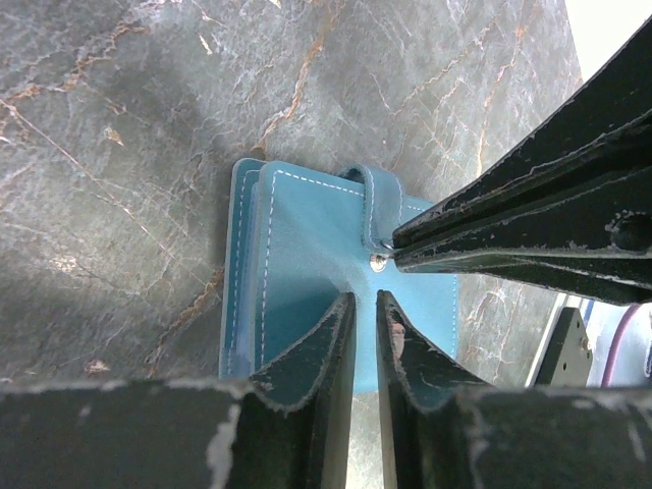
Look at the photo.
Input: Is the spot at pixel (212, 136) out past 300 millimeters from the camera? Return a boolean.
Output: false
Input: Let me know the depth of the spot at pixel (478, 267). In millimeters, please. Number only.
Output: 140
Input: Tell me the distance between the camera and the spot at pixel (645, 179). In millimeters, please. Number only.
Output: 80
Input: Who's closer to the camera, the spot at pixel (499, 126) or the spot at pixel (107, 299)?
Output: spot at pixel (107, 299)
